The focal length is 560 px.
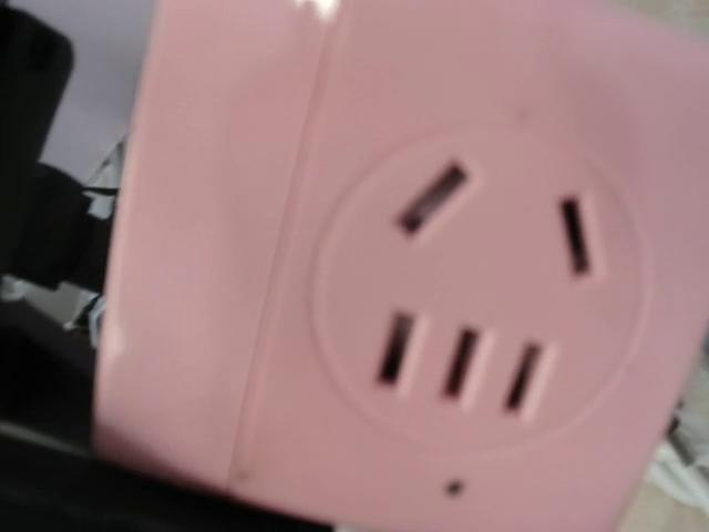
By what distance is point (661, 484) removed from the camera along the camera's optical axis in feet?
0.621

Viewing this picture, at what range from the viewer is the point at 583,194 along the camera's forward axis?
46 mm

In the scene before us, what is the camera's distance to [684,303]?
47 mm

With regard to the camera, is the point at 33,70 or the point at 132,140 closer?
the point at 132,140

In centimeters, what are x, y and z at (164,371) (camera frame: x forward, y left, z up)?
(5.1, 1.7, -1.0)

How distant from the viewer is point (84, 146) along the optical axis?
62.9 centimetres

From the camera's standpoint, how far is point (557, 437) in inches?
1.96

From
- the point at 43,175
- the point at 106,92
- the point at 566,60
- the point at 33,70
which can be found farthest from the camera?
the point at 106,92

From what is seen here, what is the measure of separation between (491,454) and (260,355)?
2.3cm

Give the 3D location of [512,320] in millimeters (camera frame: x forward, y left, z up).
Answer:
(48, -14, -5)

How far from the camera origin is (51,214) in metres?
0.380

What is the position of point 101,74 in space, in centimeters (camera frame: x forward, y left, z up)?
(55.5, 26.4, 20.4)

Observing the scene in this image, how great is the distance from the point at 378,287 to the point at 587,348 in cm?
2.0

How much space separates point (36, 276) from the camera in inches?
15.21

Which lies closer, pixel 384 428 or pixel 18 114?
pixel 384 428

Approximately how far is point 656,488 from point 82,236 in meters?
0.409

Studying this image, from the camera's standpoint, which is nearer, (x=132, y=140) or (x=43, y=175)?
(x=132, y=140)

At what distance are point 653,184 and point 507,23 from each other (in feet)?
0.061

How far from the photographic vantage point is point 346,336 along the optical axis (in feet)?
0.161

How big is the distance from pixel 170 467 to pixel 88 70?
0.601 m

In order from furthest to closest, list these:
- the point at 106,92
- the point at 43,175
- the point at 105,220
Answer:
1. the point at 106,92
2. the point at 105,220
3. the point at 43,175

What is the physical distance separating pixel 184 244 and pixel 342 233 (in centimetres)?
1.4

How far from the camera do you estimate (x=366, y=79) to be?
0.045m
